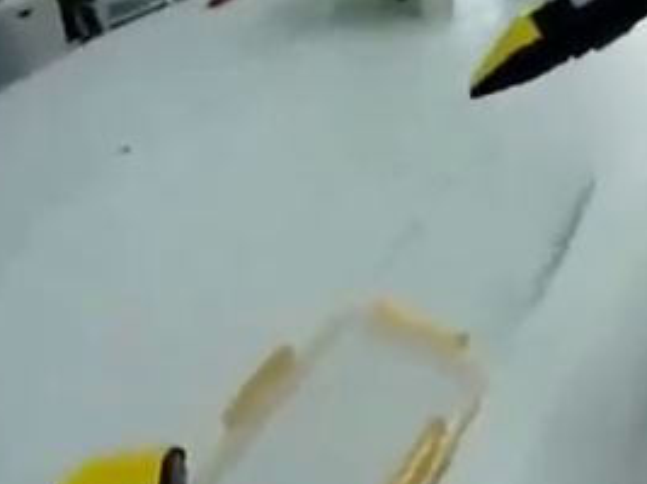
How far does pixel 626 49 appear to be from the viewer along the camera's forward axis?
64.6cm

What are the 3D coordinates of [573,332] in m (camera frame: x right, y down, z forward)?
(0.157, 0.061, 0.299)

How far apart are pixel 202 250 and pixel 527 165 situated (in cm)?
29.9

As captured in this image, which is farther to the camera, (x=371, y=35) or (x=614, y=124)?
(x=371, y=35)

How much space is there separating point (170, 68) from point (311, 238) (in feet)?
1.73

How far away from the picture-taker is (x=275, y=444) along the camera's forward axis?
0.28 metres

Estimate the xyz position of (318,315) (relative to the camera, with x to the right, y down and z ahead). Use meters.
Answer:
(-0.004, 0.050, 0.349)

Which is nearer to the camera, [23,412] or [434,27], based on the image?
[23,412]

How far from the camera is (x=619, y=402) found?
0.25m

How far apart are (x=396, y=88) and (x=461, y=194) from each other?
231 millimetres

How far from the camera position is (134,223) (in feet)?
1.53

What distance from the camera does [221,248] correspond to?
41.9cm

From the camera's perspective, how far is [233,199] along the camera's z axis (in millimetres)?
470

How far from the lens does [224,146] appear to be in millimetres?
550

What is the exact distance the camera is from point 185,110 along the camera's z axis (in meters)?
0.65

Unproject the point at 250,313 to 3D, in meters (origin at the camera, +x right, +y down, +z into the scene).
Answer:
(-0.052, 0.050, 0.360)

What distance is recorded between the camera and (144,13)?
2.80 m

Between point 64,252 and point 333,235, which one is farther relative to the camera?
point 64,252

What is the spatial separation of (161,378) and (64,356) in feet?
0.31

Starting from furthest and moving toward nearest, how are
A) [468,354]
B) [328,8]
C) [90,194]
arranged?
[328,8]
[90,194]
[468,354]

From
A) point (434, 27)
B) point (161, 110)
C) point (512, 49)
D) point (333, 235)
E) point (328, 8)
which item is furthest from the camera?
point (328, 8)

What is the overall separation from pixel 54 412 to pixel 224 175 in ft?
0.92

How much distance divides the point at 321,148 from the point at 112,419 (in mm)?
327
